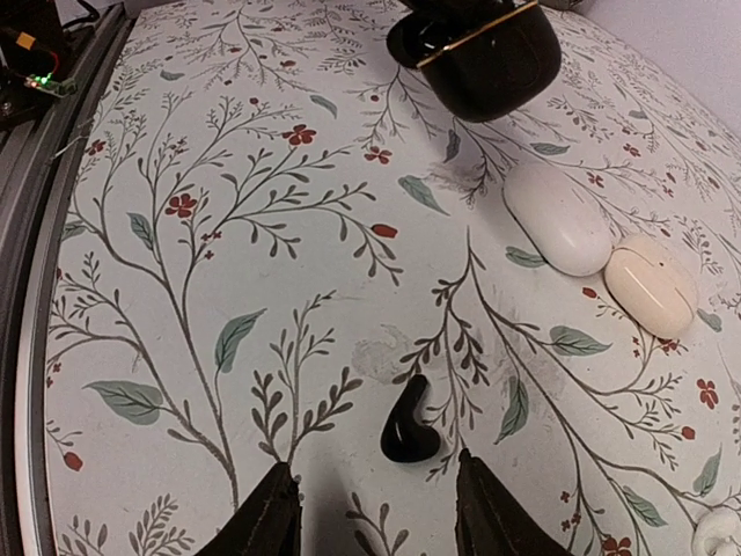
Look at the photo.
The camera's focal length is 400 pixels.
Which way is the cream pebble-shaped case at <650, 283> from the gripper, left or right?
right

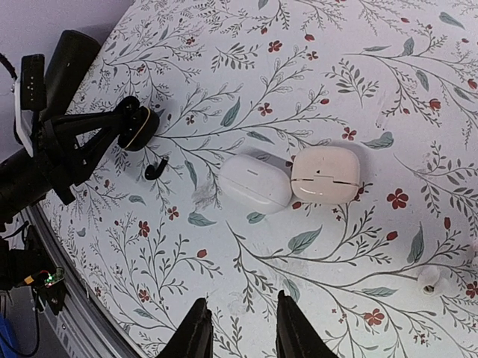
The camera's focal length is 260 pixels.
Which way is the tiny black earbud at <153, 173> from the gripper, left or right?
left

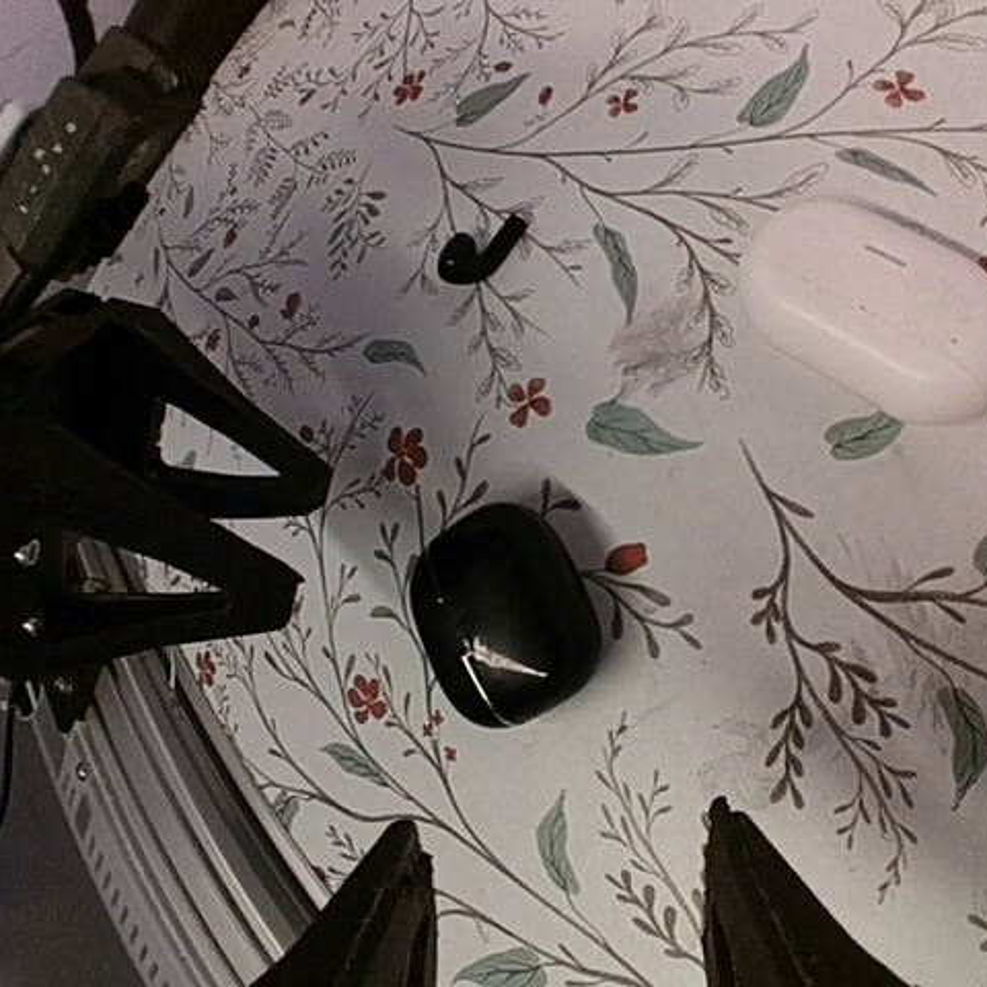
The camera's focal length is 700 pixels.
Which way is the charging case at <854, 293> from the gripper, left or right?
right

